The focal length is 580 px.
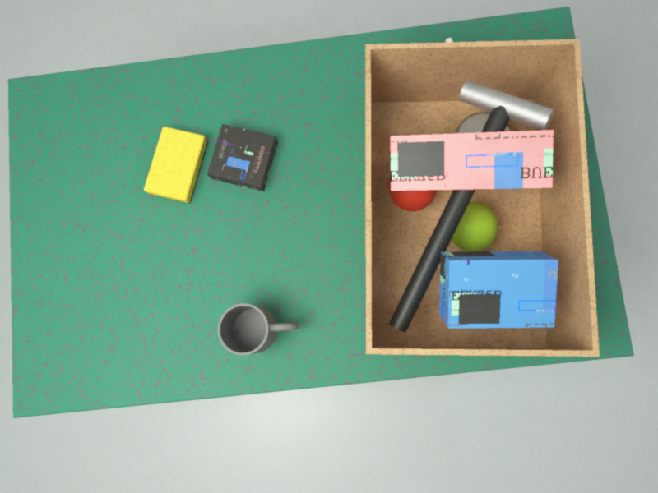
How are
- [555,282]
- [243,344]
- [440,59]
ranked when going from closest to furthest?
[555,282], [440,59], [243,344]

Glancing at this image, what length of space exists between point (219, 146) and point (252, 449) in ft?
2.90

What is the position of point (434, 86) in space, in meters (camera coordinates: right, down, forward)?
(0.151, -0.228, 0.825)

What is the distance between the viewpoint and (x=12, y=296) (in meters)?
0.88

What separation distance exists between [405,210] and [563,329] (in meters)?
0.27

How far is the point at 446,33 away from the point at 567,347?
0.50 meters

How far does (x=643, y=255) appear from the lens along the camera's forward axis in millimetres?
1463

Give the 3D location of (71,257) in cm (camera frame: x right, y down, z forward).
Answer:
(-39.1, 1.7, 88.0)

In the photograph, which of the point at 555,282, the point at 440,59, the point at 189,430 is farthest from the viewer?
the point at 189,430

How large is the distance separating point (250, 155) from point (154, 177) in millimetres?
148

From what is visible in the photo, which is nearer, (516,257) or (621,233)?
(516,257)

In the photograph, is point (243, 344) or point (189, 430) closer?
point (243, 344)

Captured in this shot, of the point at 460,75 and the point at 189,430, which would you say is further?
the point at 189,430

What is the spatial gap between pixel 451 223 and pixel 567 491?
101.3cm

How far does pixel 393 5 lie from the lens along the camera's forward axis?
1.61 meters

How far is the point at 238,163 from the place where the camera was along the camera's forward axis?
0.85m

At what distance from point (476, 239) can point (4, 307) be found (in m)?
1.33

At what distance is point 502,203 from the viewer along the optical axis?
0.85 metres

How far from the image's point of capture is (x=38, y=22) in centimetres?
167.5

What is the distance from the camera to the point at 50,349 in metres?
0.86

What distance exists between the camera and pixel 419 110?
34.52 inches

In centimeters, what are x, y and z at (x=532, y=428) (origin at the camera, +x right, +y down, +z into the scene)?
(49.9, 44.6, 141.7)

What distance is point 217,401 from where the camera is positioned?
4.842ft
